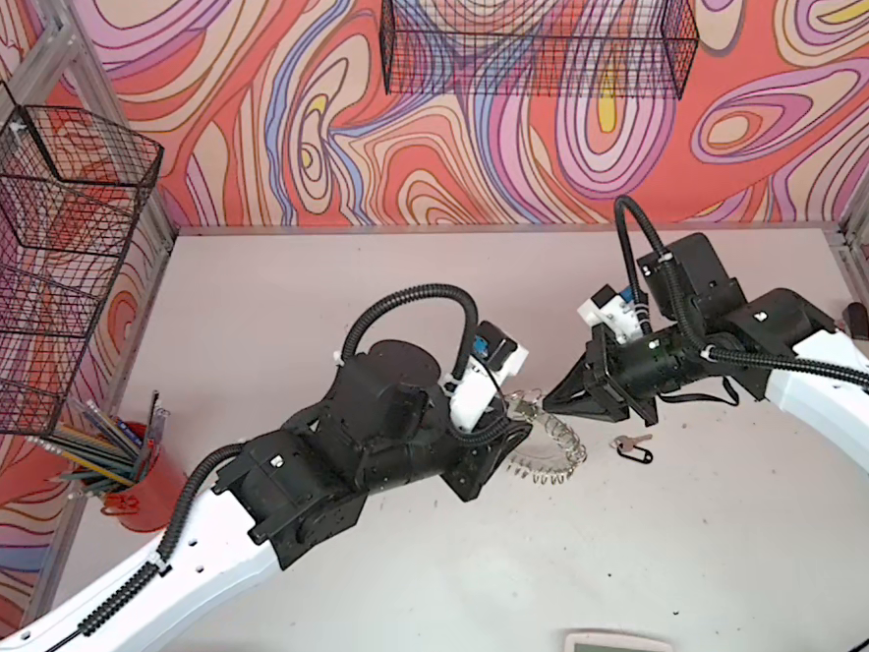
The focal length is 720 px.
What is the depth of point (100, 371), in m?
1.07
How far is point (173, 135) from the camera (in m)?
1.12
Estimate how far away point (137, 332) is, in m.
1.14
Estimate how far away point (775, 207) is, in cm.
127.4
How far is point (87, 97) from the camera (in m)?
1.04
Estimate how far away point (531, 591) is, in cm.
85.1
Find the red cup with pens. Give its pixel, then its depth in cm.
(103, 449), 85.2 cm
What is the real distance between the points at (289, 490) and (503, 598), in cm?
45.3
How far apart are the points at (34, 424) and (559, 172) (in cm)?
83.0
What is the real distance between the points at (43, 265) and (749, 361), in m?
0.88
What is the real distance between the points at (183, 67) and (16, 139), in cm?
29.0
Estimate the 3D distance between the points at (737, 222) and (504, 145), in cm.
45.8
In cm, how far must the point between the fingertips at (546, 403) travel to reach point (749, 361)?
24.1
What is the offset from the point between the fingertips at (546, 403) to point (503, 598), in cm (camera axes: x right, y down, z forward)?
-4.1, 24.5, 10.3
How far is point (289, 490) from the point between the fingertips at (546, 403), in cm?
32.6
